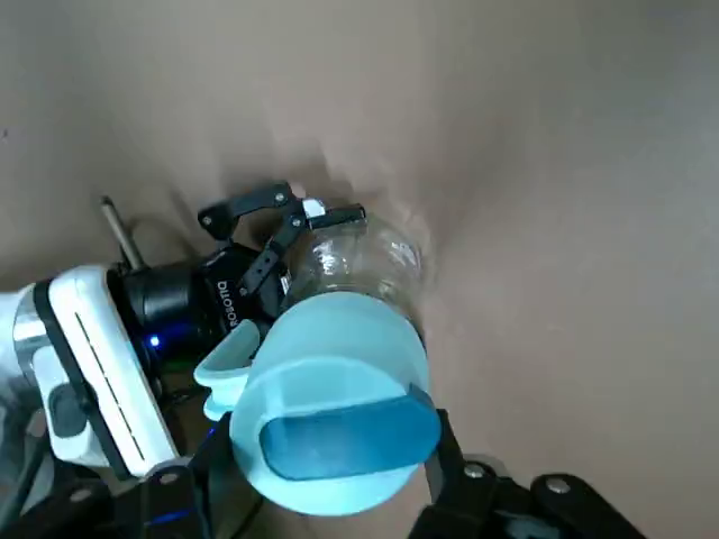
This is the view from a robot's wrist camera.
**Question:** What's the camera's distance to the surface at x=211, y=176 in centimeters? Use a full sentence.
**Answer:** Seen from the camera, the surface at x=211, y=176 lies at a depth of 31.4 centimeters.

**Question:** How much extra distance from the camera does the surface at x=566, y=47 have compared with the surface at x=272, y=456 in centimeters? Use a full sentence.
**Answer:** The surface at x=566, y=47 is more remote from the camera than the surface at x=272, y=456 by 14.1 centimeters.

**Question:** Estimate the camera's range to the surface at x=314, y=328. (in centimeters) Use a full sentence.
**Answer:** Measured from the camera, the surface at x=314, y=328 is 13.5 centimeters away.

